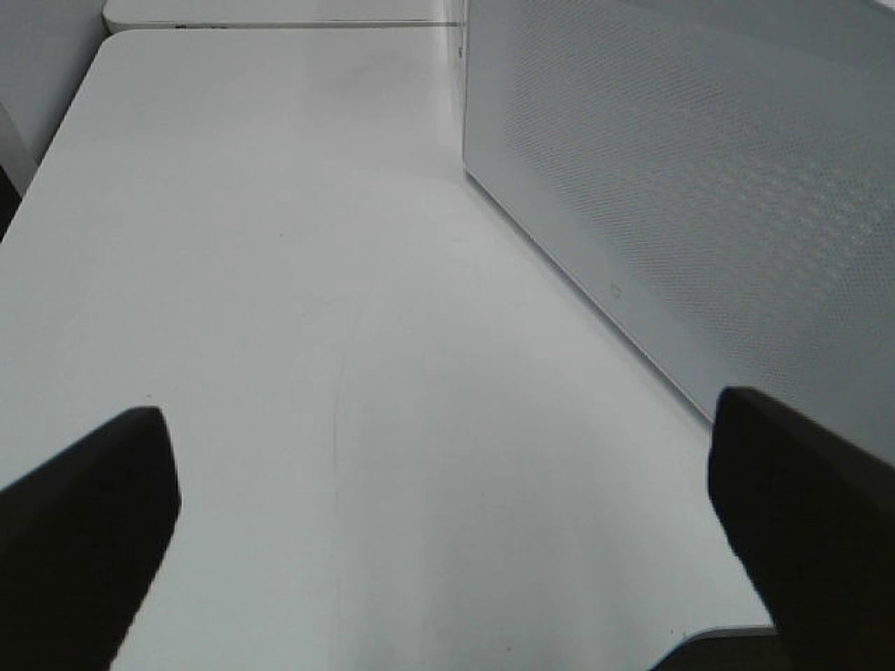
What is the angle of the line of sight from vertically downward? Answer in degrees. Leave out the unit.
38

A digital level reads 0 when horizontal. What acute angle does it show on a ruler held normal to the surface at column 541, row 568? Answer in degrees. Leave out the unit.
90

